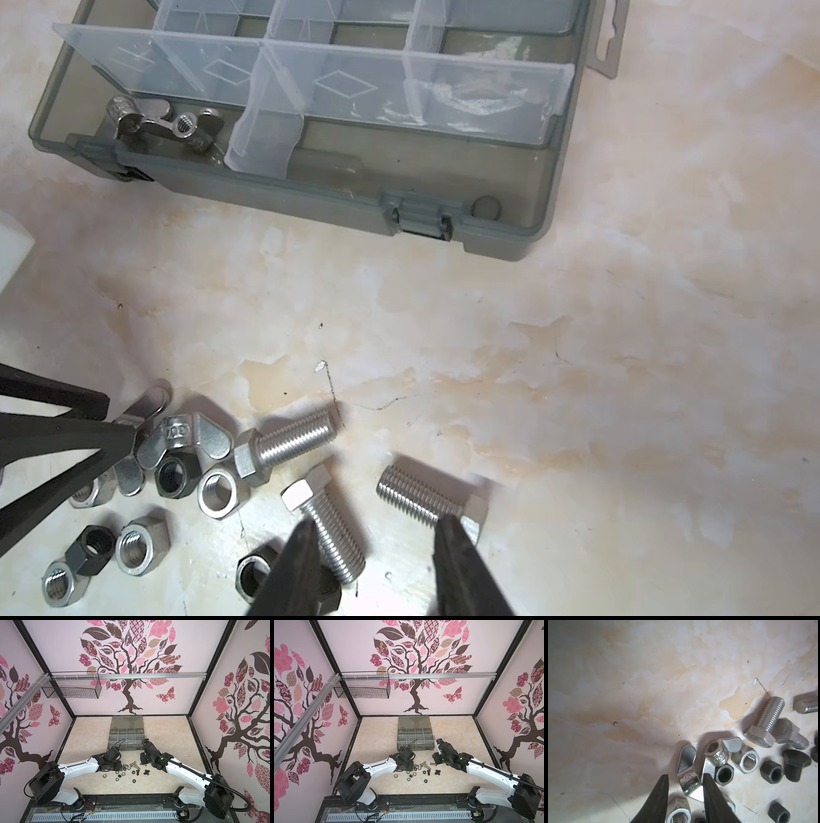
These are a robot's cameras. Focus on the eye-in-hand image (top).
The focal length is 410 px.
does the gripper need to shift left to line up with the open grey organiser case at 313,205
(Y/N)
Y
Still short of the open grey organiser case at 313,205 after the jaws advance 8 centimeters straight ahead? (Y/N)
Y
